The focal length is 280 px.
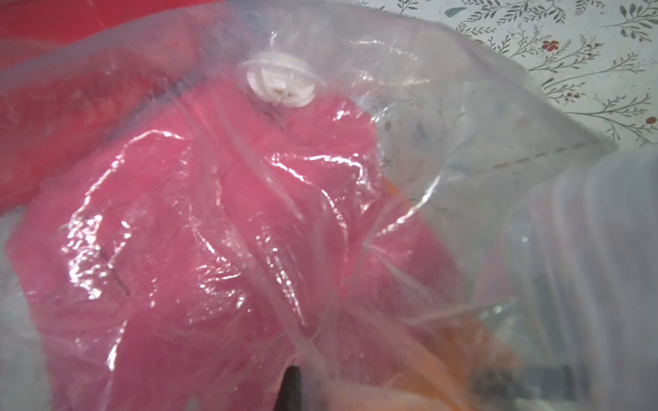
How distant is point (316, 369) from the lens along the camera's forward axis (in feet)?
0.484

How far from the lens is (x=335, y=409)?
116 mm

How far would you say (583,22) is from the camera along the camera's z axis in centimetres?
31.6

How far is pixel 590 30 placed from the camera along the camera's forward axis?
31.2 cm

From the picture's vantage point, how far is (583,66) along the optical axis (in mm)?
297

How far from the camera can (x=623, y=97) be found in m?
0.282

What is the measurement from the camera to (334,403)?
0.387 ft

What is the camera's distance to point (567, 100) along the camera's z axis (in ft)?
0.934

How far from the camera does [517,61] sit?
11.94 inches
